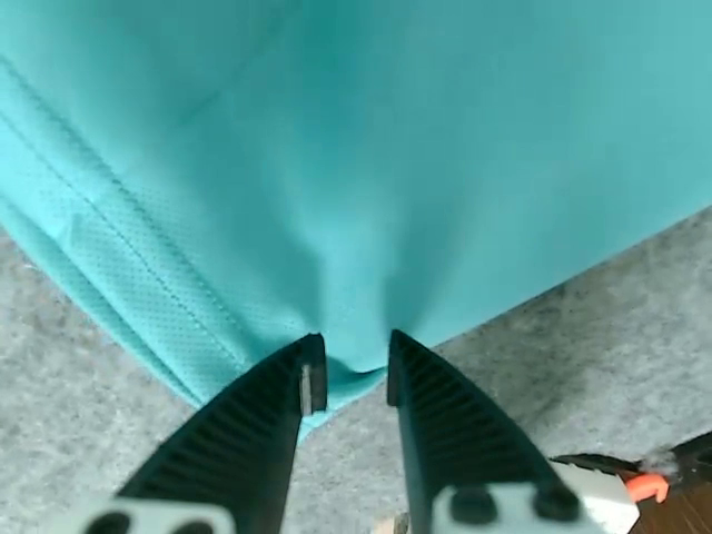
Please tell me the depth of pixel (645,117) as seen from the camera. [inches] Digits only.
4.8
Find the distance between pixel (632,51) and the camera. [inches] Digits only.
4.4
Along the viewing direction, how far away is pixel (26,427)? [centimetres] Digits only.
15.7
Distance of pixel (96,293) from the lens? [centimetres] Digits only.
12.8
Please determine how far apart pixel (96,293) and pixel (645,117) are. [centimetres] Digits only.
14.3
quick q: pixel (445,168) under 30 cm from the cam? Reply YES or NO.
YES
